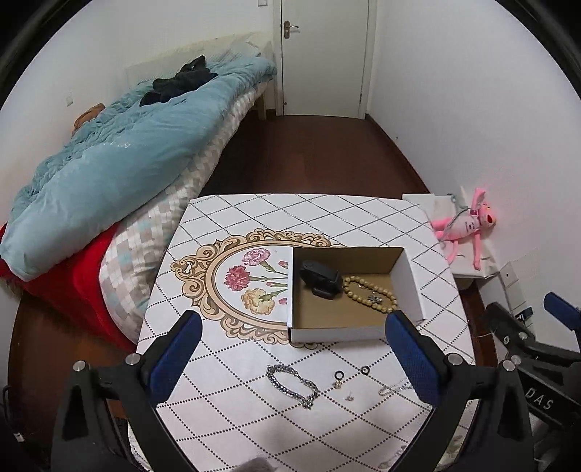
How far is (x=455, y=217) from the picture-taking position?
28.31 inches

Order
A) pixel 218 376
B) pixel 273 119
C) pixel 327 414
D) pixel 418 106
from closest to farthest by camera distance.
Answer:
pixel 327 414 < pixel 218 376 < pixel 418 106 < pixel 273 119

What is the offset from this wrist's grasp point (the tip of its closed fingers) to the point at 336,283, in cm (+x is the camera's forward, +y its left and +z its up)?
(18.1, -6.3, -1.7)

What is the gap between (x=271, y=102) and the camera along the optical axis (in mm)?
1907

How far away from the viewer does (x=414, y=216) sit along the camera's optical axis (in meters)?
0.460

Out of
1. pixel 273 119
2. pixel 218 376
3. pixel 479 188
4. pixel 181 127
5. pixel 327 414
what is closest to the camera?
pixel 327 414

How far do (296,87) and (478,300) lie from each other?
2219mm

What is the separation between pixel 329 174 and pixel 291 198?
0.923 meters

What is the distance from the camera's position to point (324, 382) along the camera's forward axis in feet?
0.852

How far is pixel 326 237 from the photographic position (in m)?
0.418

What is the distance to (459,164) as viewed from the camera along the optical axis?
798 mm

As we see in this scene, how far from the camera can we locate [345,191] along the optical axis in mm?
1214

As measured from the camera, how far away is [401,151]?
55.30 inches

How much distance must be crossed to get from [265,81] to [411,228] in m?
1.637

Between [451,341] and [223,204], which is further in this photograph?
[223,204]

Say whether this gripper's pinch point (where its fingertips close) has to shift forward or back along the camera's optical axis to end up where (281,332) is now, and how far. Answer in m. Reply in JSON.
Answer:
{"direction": "forward", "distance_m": 0.177}

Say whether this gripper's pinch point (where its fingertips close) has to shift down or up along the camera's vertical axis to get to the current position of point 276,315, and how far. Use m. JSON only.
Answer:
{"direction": "down", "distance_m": 0.069}

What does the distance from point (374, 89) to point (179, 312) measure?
232.4 cm

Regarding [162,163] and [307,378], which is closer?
[307,378]

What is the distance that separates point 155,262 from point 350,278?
39.4cm

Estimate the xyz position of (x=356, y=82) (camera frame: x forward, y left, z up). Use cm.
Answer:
(168.9, -63.5, 161.9)

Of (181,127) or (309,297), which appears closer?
(309,297)

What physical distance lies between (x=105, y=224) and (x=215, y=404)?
39.9 cm

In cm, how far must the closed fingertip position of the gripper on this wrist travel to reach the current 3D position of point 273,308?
21.1

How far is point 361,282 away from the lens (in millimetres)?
349

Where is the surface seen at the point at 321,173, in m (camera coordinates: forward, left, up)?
(1.328, -0.182, 0.458)

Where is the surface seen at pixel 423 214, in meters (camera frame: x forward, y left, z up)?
(0.465, -0.316, 0.077)
